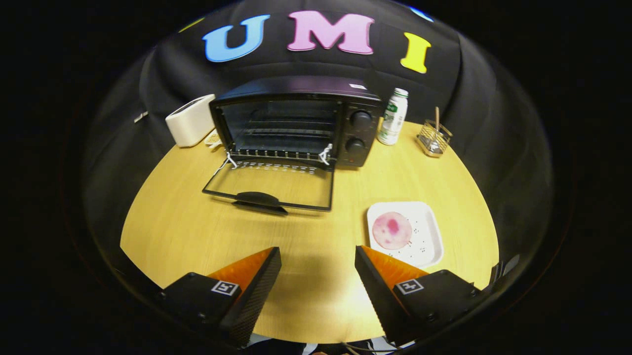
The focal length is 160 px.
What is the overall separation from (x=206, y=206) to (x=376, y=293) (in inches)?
15.23

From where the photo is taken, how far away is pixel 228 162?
36.0 cm

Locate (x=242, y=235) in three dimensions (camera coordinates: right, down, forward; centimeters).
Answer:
(-15.1, 11.5, 27.5)

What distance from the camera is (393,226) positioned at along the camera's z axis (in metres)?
0.287

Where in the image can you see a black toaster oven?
(296,121)

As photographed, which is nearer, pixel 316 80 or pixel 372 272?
pixel 372 272

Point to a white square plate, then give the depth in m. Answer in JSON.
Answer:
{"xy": [427, 231], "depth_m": 0.275}

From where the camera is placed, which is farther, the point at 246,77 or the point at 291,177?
the point at 246,77

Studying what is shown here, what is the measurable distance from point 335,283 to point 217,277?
0.209m

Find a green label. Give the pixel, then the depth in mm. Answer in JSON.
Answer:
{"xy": [392, 108], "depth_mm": 383}

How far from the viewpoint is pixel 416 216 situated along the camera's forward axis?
302 millimetres

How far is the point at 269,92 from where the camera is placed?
0.226m

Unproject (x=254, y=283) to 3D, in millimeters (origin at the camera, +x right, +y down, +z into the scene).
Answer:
(-43, 74, 80)

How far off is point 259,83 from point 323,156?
0.865ft

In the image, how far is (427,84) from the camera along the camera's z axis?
0.550 m

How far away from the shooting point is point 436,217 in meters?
0.295

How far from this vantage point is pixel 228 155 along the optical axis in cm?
33.2

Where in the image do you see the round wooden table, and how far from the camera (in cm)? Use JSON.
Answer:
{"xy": [187, 227], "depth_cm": 26.8}

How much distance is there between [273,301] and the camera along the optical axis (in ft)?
0.630

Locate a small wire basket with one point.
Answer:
(433, 138)

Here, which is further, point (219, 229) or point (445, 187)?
point (445, 187)

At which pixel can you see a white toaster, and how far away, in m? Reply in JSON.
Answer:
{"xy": [190, 121], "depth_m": 0.372}

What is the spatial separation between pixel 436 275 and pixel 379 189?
11.76 inches
